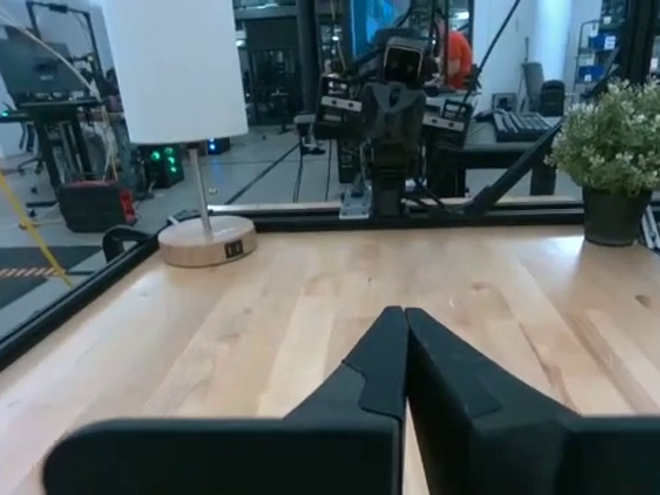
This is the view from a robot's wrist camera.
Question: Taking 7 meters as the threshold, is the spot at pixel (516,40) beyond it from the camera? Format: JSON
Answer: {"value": false}

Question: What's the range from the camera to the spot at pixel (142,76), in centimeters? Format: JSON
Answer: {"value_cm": 56.2}

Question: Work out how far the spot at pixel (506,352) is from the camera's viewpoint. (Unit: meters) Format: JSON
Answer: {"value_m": 0.389}

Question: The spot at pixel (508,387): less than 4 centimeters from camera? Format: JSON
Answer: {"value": false}

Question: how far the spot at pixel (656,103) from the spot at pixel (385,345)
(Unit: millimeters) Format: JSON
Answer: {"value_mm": 614}

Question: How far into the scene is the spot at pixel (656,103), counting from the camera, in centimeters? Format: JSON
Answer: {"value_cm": 51.4}

